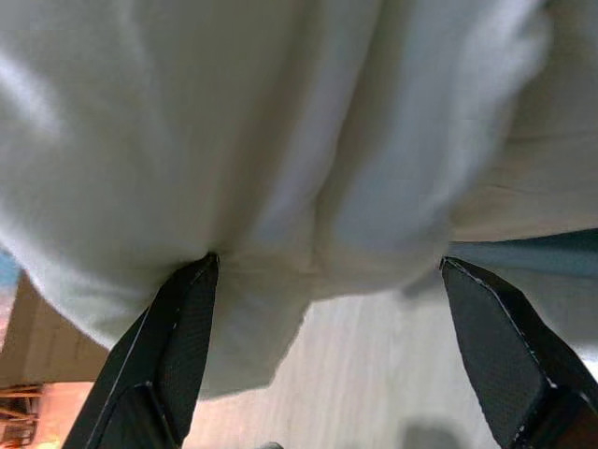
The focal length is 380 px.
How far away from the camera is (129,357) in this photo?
0.070m

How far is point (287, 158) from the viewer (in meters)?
0.093

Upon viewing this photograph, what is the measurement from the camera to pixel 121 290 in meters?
0.087

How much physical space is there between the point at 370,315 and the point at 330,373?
12.6cm

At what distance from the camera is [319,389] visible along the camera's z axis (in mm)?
650

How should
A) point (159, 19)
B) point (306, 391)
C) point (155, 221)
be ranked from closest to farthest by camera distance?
1. point (159, 19)
2. point (155, 221)
3. point (306, 391)

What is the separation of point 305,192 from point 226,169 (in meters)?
0.021

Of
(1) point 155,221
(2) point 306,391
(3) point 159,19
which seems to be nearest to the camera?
(3) point 159,19

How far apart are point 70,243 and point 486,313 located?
0.302ft

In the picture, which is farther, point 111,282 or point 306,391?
point 306,391

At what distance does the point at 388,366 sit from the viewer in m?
0.555

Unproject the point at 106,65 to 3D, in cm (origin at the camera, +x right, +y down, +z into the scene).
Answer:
(-3.2, -2.7, 6.6)

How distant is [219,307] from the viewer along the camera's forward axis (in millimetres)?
114

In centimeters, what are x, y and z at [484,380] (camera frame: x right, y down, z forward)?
(4.4, 3.6, 9.0)

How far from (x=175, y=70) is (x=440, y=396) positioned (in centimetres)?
52.6

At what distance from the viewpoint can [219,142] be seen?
0.269 ft

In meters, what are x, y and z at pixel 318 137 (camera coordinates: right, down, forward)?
(0.006, -0.020, 0.090)

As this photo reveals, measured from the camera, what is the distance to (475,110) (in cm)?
8.5

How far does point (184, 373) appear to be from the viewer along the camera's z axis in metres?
0.080

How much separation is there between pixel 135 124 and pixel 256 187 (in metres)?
0.034

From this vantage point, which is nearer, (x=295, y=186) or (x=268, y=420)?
(x=295, y=186)

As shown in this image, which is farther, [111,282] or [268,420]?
[268,420]
